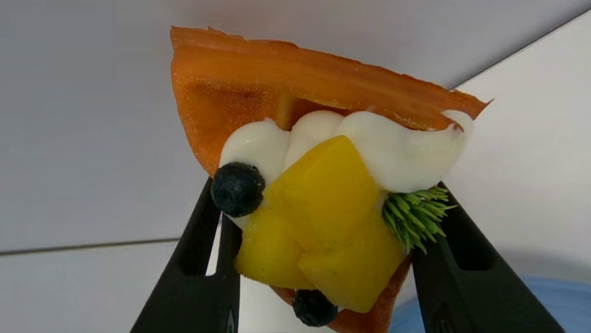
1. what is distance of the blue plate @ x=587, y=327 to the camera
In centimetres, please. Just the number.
14.1
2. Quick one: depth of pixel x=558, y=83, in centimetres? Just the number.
16.5
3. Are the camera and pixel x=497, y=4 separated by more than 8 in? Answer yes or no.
no
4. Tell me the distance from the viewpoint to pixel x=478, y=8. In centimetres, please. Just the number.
14.4
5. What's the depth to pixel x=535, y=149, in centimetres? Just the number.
16.8
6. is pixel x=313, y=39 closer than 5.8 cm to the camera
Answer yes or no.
no
